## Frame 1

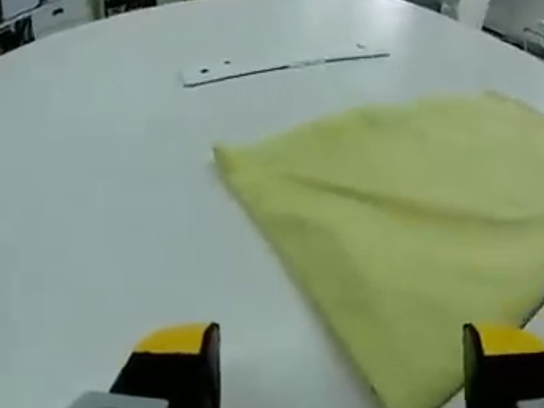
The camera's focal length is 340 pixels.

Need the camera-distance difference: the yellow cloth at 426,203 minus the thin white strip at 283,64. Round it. Approximately -18 cm.
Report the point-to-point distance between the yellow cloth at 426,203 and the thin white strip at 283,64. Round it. Approximately 26 cm.
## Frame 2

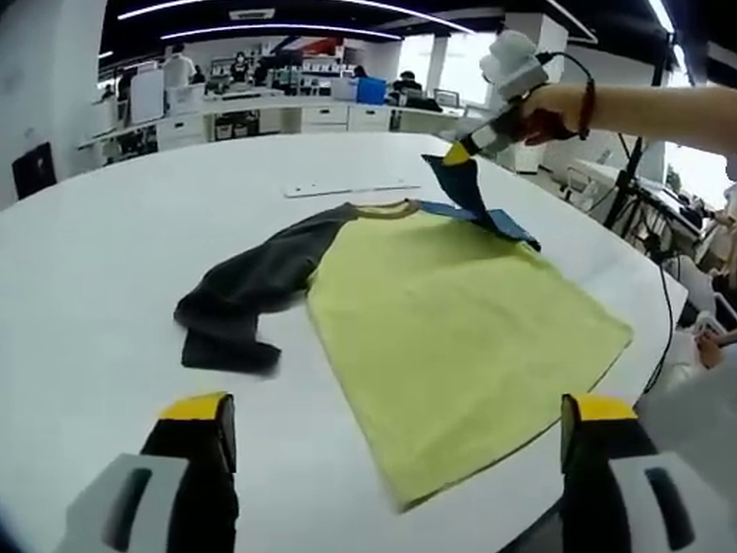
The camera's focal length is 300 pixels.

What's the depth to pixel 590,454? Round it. Approximately 6 cm.
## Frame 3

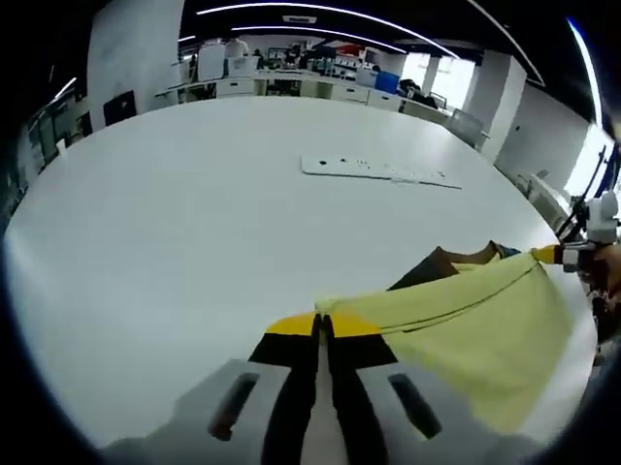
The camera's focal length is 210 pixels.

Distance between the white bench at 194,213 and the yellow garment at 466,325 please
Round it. Approximately 28 cm.
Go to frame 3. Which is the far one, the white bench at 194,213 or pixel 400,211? Pixel 400,211.
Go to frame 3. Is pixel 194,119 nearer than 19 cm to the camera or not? No.
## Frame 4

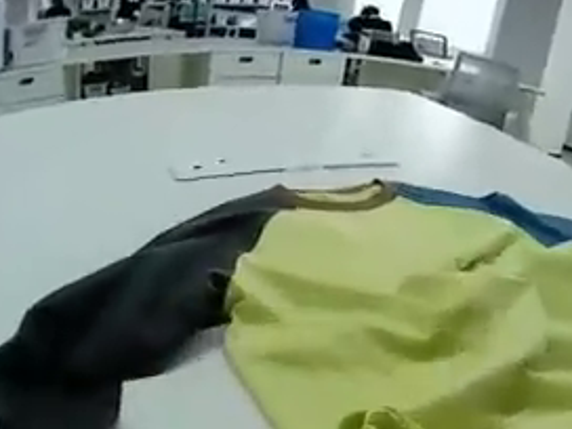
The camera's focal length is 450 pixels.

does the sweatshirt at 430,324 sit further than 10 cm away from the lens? Yes.
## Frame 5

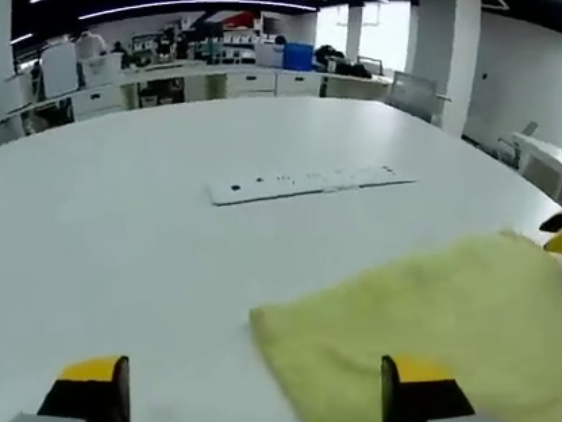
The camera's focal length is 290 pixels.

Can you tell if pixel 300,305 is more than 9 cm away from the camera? Yes.
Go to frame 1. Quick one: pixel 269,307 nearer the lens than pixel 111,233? Yes.
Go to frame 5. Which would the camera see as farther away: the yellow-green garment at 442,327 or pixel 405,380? The yellow-green garment at 442,327.
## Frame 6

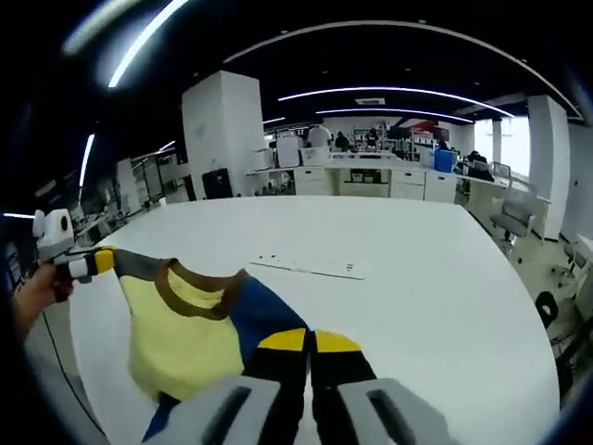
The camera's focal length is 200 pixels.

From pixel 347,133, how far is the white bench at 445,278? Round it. Approximately 587 cm.
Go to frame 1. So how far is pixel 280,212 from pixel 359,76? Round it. Approximately 24 cm.
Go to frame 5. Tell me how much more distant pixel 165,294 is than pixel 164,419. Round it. Approximately 8 cm.
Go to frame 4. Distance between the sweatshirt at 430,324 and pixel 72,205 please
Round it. Approximately 37 cm.
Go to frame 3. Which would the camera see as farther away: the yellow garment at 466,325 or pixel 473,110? Pixel 473,110.
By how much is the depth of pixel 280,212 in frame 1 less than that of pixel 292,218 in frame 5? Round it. 7 cm.
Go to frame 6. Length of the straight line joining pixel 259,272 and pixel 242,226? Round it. Approximately 31 cm.
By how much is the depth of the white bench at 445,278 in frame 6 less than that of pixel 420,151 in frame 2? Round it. 57 cm.
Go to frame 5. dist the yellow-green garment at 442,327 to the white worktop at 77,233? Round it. Approximately 34 cm.
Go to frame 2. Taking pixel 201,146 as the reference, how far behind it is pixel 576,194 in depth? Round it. Approximately 153 cm.
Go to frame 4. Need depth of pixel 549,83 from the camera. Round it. Approximately 363 cm.
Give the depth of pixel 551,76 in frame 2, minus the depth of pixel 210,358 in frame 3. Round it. 294 cm.
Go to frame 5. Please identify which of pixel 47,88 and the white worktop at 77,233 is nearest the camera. The white worktop at 77,233.
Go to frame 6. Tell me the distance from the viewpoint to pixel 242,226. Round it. Approximately 70 cm.
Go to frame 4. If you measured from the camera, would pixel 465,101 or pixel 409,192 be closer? Pixel 409,192.
